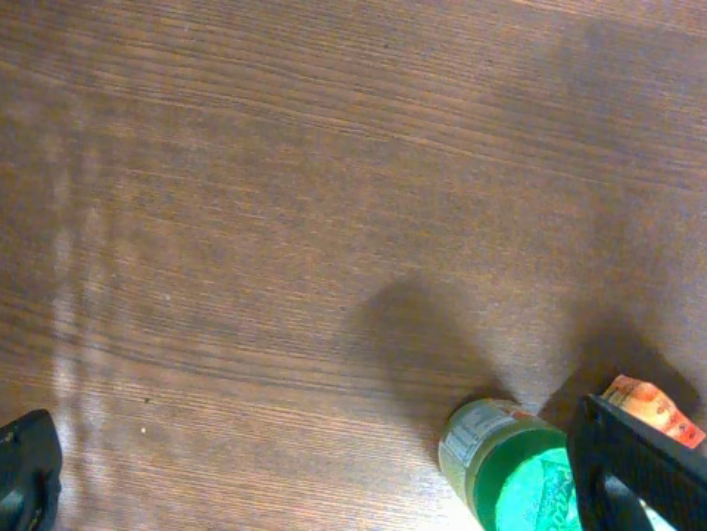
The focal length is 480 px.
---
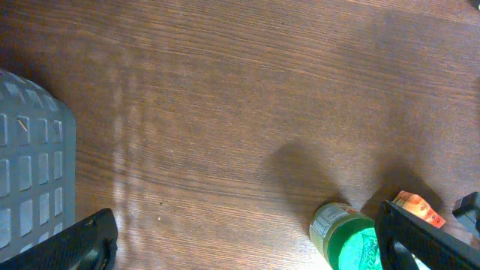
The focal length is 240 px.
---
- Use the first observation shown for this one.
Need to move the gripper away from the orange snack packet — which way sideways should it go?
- left
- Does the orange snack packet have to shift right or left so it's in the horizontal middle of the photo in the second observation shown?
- left
